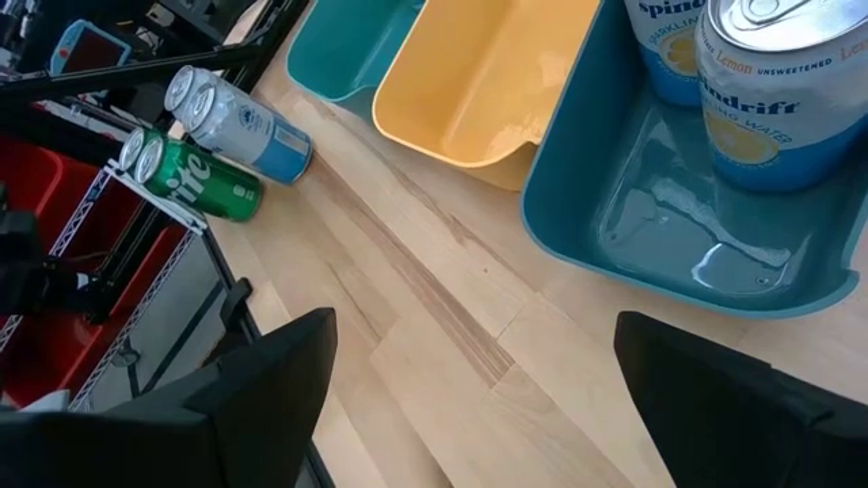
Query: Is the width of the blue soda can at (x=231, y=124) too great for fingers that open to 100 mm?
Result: No
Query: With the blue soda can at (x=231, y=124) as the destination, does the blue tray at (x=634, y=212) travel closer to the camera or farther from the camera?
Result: Farther
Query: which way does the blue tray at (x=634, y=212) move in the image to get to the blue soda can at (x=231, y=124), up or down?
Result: Up
